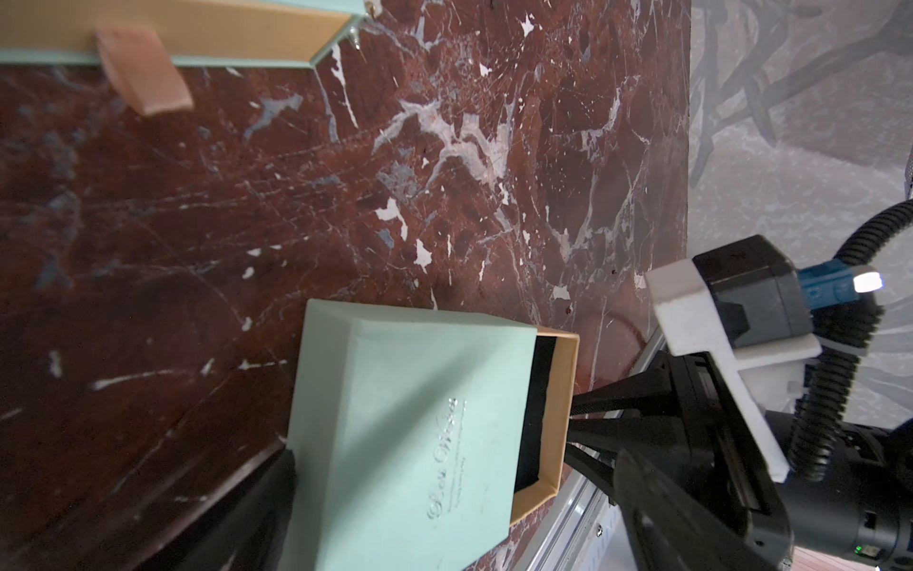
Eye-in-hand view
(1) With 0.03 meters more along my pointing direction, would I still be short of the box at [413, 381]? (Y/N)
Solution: N
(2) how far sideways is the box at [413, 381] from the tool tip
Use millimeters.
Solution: 12 millimeters left
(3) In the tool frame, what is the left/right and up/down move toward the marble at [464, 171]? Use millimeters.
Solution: 5 millimeters right, 63 millimeters up
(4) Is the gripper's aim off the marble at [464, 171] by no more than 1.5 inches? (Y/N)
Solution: N
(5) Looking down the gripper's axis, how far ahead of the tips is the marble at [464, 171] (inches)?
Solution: approx. 4.0 inches
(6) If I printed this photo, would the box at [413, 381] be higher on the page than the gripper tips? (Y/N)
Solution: Y
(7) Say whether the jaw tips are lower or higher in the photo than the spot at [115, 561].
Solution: higher
